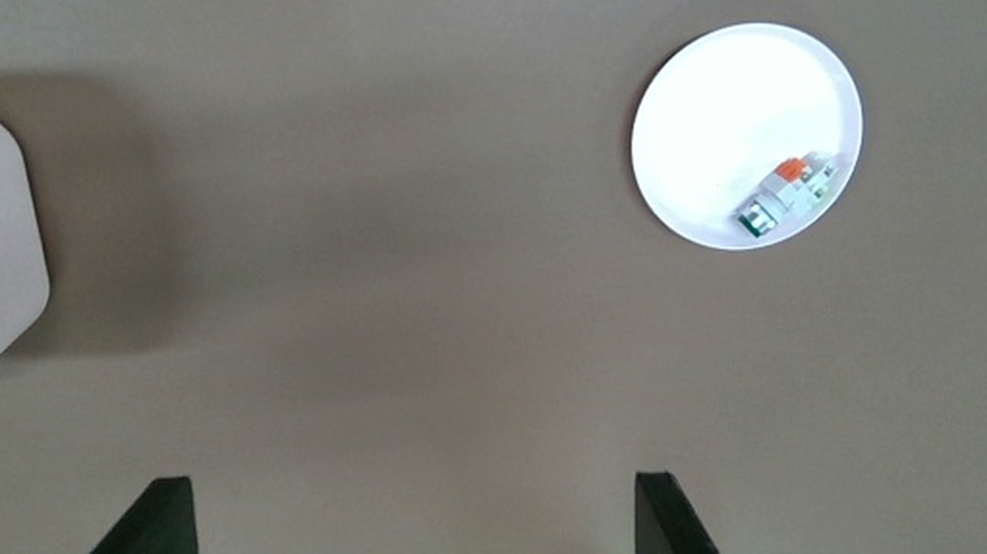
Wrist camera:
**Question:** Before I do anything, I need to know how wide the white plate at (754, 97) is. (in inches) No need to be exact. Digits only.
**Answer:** 7

